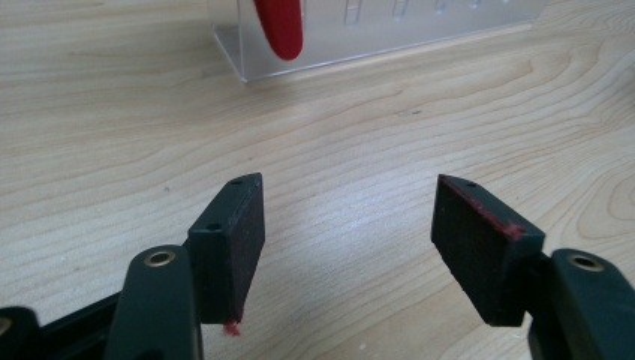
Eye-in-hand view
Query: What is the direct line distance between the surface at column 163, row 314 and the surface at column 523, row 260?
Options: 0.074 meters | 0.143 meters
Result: 0.074 meters
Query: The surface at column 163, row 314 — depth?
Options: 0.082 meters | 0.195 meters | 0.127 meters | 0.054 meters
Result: 0.054 meters
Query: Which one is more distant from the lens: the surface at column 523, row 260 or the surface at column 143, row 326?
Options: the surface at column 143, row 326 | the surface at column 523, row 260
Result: the surface at column 523, row 260
